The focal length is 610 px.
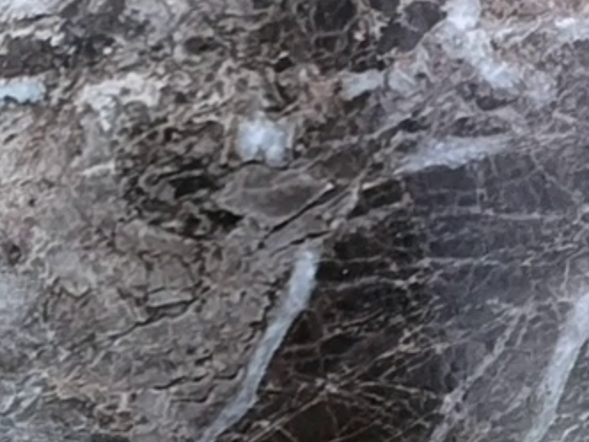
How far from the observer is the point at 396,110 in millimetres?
102

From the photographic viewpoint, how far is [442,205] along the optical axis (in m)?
0.102

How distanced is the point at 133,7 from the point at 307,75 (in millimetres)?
33

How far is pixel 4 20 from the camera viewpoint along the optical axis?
0.098m

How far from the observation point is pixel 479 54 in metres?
0.103

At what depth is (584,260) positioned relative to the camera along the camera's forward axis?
0.103 meters

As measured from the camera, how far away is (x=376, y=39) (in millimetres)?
102

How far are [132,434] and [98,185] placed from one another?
0.142 ft

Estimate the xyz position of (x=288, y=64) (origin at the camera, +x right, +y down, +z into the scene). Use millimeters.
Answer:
(-1, -26, 101)

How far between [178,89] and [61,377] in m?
0.054

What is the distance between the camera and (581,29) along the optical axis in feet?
0.342

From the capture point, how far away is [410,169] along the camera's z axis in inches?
4.00

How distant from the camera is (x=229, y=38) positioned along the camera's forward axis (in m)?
0.100

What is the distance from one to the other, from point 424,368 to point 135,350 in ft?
0.161

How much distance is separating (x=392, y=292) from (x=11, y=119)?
7.2 centimetres

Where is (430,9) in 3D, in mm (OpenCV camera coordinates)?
(25, -37, 102)

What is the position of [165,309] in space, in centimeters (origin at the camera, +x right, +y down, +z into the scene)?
(-2.1, 1.5, 9.9)
